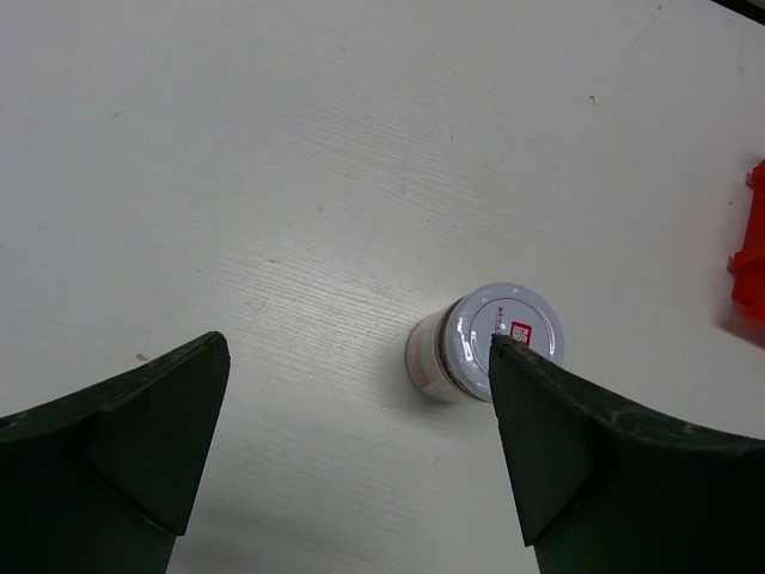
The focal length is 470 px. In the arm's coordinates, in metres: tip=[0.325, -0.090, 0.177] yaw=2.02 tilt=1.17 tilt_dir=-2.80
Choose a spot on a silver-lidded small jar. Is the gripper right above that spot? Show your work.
Silver-lidded small jar: pixel (450, 343)
Spot straight below the gripper: (308, 384)
Gap right in the picture ≈ 0.062 m
Gap up in the picture ≈ 0.014 m
Picture right, in the arm's axes = (cos(yaw), sin(yaw)) = (cos(2.02), sin(2.02)) = (-0.434, 0.901)
Picture up, in the arm's axes = (-sin(yaw), cos(yaw)) = (-0.901, -0.434)
Move = gap right × picture right + gap up × picture up = 0.062 × (-0.434, 0.901) + 0.014 × (-0.901, -0.434) = (-0.040, 0.050) m
New position = tip + move = (0.325, -0.090) + (-0.040, 0.050) = (0.285, -0.040) m
Distance to move = √((-0.040)² + 0.050²) = 0.064 m
Lined up (within 0.02 m)? 0.064 ≥ 0.02, so no
